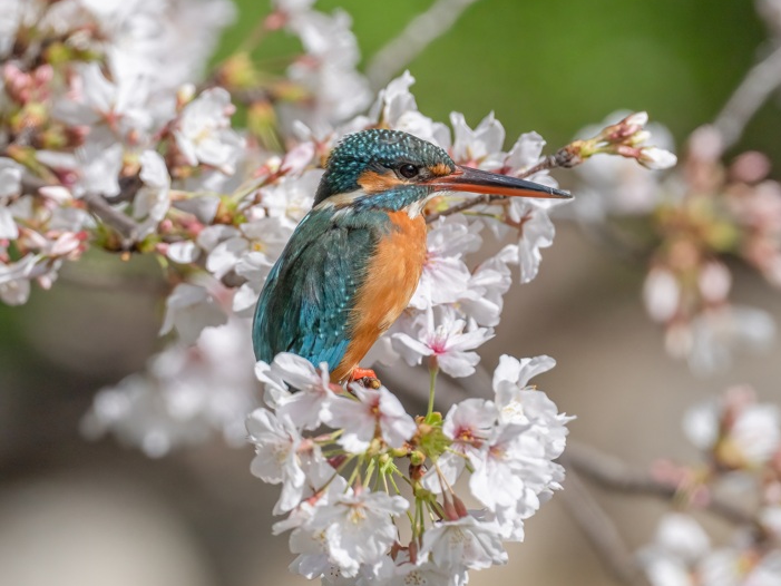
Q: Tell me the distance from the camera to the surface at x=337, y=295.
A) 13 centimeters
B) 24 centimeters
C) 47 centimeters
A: C
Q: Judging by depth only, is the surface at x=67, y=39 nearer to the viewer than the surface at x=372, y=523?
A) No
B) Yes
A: A
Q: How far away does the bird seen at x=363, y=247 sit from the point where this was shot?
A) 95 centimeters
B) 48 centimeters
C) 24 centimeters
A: B
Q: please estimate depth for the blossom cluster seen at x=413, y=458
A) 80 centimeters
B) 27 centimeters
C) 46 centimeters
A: C
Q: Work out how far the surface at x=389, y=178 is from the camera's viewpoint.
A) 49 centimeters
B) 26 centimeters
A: A
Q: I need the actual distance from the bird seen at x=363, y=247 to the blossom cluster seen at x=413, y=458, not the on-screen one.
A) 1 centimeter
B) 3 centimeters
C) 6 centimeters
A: C
